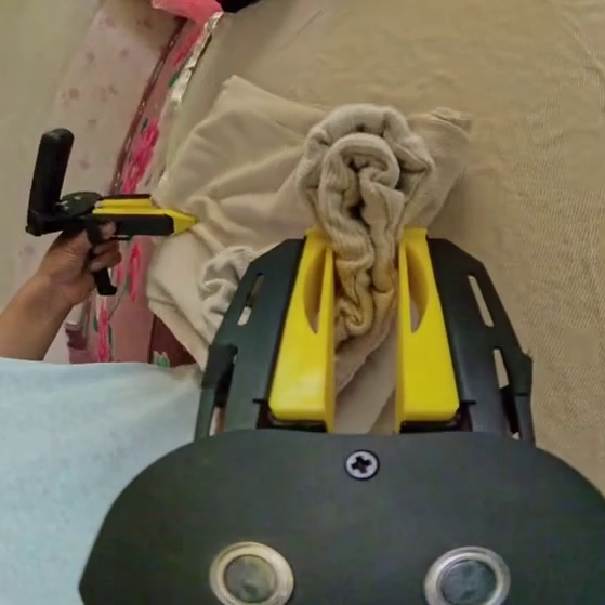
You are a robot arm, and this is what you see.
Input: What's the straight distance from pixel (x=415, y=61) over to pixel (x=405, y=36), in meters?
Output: 0.044
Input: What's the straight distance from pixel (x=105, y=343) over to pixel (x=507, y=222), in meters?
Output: 1.775
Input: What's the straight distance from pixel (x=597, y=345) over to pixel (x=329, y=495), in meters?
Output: 0.193
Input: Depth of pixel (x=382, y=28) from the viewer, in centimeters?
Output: 23.8
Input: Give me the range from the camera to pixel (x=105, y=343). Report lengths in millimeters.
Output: 1459
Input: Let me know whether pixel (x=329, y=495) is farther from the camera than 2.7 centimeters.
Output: Yes
